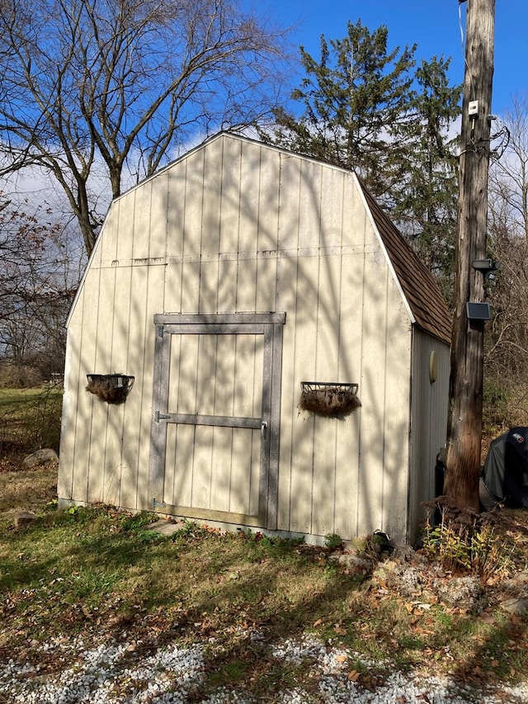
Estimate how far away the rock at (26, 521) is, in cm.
593.4
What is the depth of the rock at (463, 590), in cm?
413.7
